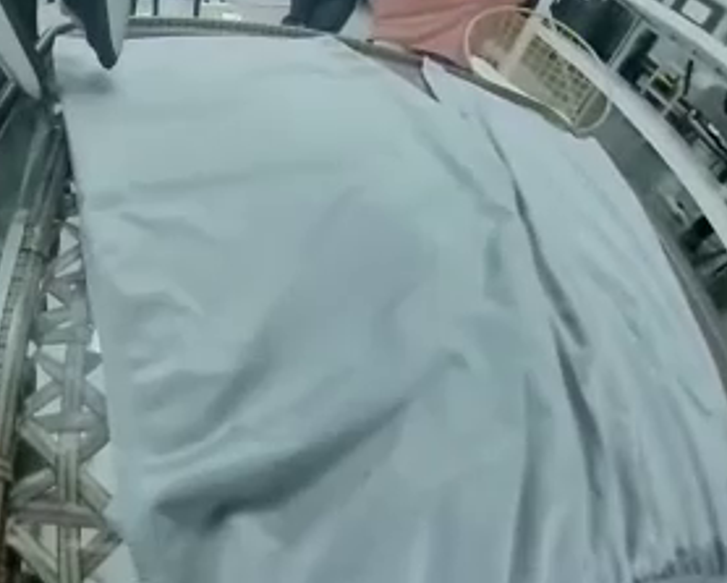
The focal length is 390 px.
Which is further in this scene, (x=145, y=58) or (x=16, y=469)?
(x=145, y=58)

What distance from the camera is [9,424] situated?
0.10m

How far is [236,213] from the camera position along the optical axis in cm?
18.5

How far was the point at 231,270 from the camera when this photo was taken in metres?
0.16

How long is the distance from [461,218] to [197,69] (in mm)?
217

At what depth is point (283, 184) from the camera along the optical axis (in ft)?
0.69

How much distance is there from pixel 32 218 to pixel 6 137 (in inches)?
3.50

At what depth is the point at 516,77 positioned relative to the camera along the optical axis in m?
2.43

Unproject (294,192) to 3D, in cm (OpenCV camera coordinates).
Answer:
(-3.4, -5.3, 21.0)

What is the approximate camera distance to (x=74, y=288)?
14.0cm

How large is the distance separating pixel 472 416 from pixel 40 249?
0.681ft

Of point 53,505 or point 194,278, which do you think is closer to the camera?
point 53,505

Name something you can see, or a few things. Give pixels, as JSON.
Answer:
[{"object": "pants", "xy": [372, 335]}]

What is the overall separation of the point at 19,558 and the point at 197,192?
0.18 metres

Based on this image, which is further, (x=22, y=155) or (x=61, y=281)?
(x=22, y=155)

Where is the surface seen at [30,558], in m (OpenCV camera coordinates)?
(-0.101, 0.082, 0.073)

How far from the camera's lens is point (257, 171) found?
211 mm

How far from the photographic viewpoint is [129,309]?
0.14m
